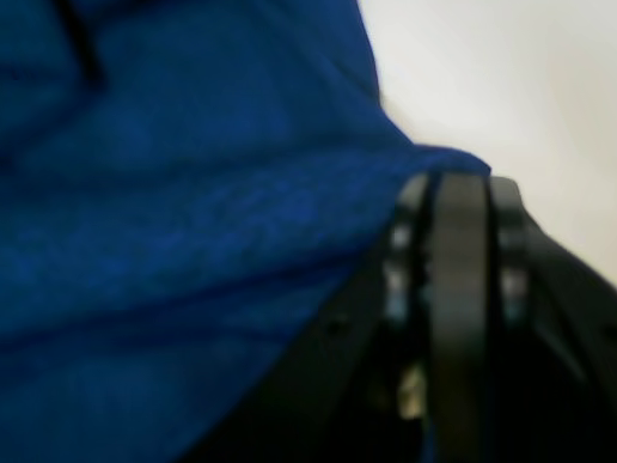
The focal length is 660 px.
Q1. Let me know the depth of the spot at (451, 229).
a. 9.9 centimetres b. 2.5 centimetres c. 4.9 centimetres
A1. a.

Q2. Please report the distance between the lens and the spot at (487, 0).
a. 6.4 centimetres b. 10.4 centimetres c. 16.8 centimetres d. 27.1 centimetres
A2. c.

Q3. The spot at (451, 229) and the spot at (371, 22): distance?
a. 17.8 centimetres b. 2.6 centimetres c. 5.0 centimetres d. 9.4 centimetres
A3. d.

Q4. Estimate the camera's range to the spot at (371, 22).
a. 37.4 centimetres b. 8.3 centimetres c. 17.6 centimetres
A4. c.

Q5. From the camera's point of view, is the spot at (218, 131) or the spot at (348, 305) farther away?
a. the spot at (348, 305) b. the spot at (218, 131)
A5. b.

